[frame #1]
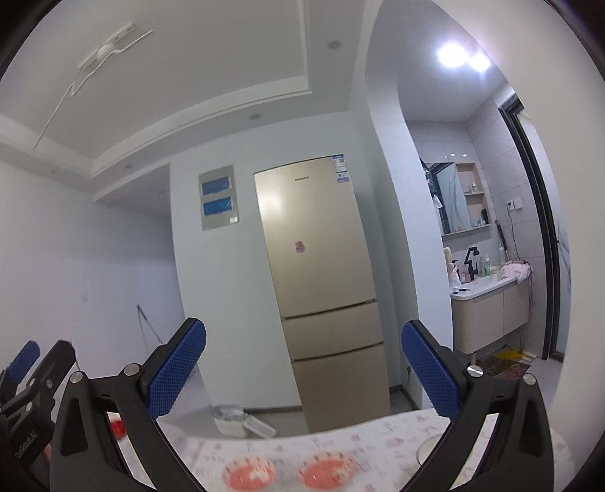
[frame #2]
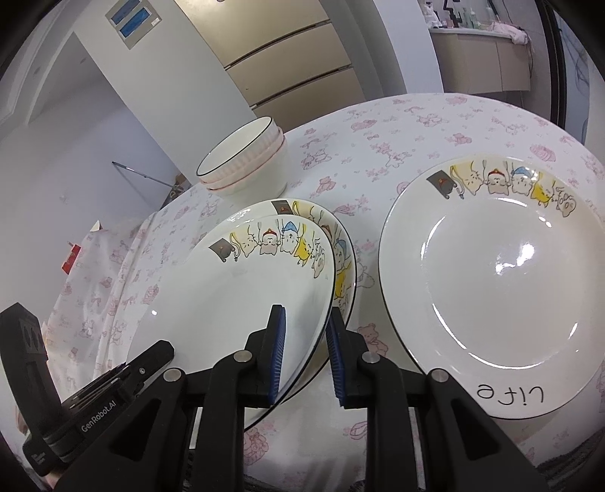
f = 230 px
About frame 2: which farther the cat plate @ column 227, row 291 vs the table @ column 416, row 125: The table
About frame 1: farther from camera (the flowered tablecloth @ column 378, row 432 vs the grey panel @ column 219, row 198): The grey panel
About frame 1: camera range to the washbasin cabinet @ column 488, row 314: 1.15 metres
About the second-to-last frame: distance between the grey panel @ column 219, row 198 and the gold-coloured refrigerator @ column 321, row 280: 1.14 metres
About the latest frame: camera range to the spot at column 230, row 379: 0.06 metres
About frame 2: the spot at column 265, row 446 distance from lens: 0.12 metres
